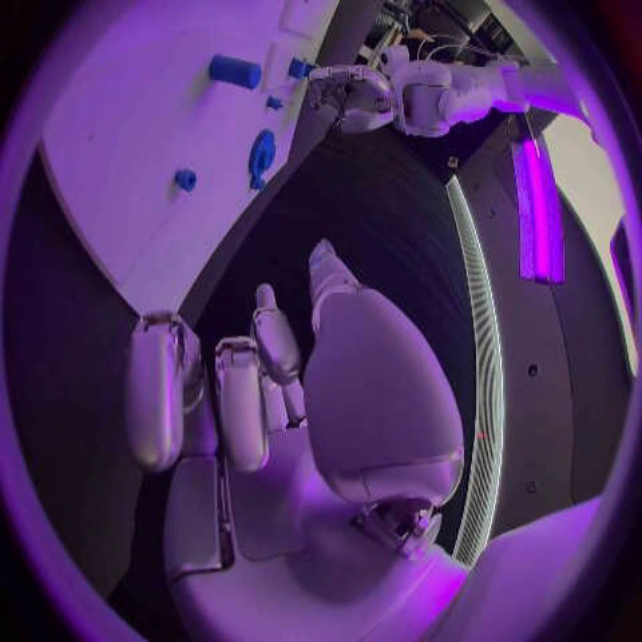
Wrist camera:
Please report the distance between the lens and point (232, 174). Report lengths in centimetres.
approx. 19.7 centimetres
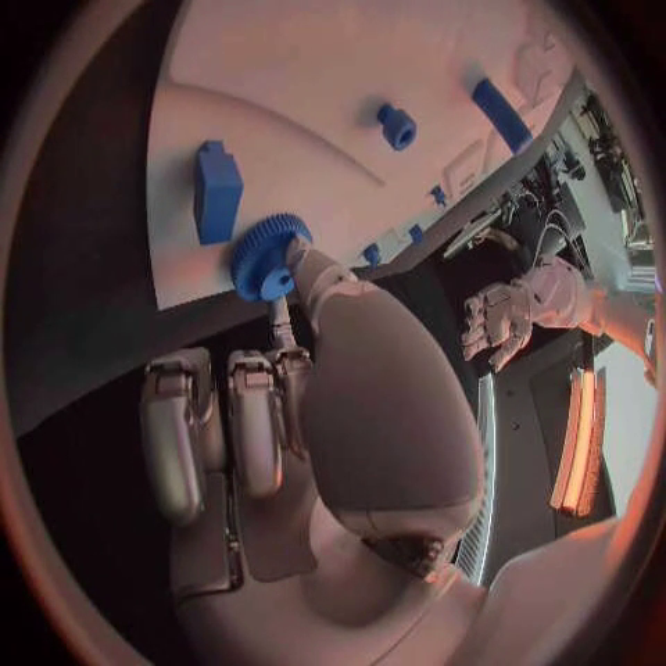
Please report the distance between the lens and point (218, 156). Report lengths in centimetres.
approx. 4.8 centimetres
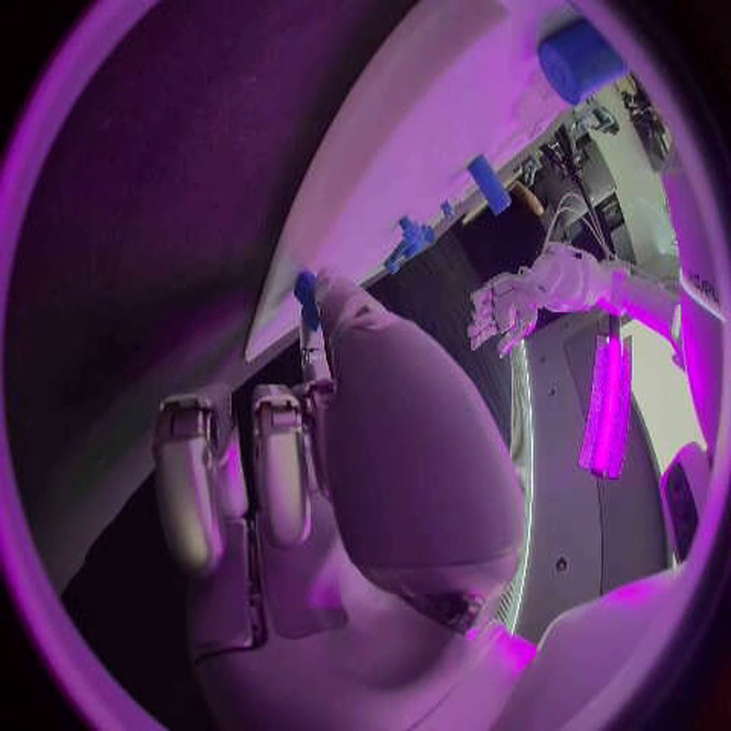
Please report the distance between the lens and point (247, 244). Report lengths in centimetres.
approx. 6.3 centimetres
